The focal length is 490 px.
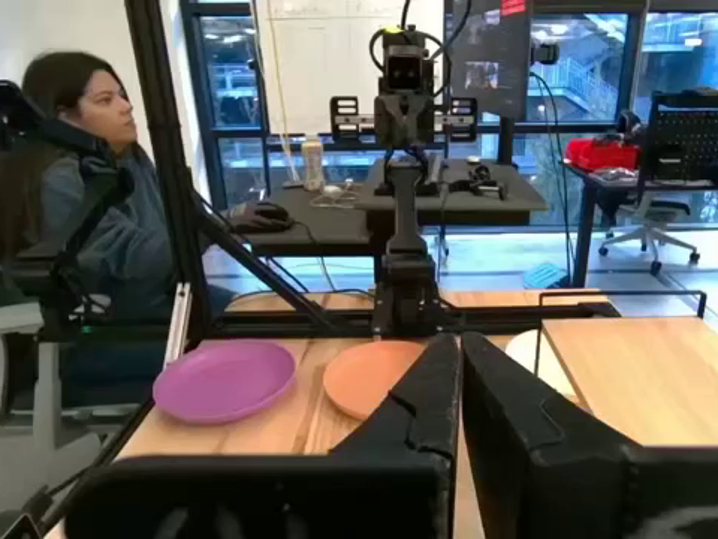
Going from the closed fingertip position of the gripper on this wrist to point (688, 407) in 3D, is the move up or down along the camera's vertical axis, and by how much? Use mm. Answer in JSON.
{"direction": "down", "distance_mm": 106}

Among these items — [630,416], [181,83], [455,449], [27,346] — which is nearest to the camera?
[455,449]

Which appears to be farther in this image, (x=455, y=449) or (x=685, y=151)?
(x=685, y=151)

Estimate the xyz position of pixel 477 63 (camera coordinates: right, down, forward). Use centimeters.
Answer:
(31.1, -53.7, 123.5)

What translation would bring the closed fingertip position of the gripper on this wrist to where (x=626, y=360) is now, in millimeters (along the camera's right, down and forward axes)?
(258, 77, 375)

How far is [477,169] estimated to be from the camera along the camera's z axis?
1.319m

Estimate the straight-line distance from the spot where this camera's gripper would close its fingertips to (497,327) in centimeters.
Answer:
76.4

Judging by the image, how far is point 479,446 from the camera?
0.082 m

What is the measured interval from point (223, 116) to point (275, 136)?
1.553 feet

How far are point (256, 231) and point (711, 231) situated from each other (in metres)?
3.643

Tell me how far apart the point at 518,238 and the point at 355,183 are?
227.6cm

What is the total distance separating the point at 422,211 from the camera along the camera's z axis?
3.658ft

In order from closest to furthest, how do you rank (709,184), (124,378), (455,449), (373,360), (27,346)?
(455,449) < (373,360) < (124,378) < (27,346) < (709,184)

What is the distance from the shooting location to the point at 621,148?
90.02 inches

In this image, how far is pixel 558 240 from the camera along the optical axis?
135.21 inches

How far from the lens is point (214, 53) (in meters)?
3.500

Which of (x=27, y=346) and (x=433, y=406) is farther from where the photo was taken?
(x=27, y=346)

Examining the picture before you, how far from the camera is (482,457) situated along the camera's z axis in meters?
0.080

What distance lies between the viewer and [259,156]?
3621mm

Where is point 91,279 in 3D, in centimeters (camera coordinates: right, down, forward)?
(-50.2, 1.9, 97.8)

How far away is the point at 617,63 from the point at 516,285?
1846 mm

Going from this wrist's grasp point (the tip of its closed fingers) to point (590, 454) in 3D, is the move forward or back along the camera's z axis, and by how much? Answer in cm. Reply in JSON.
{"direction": "back", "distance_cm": 5.3}

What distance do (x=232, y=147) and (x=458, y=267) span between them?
185.4 cm

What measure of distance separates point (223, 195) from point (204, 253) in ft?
9.892

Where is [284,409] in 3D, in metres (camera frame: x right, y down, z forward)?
(-0.100, 0.193, 0.682)

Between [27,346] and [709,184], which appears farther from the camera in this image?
[709,184]

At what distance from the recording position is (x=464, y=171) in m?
1.323
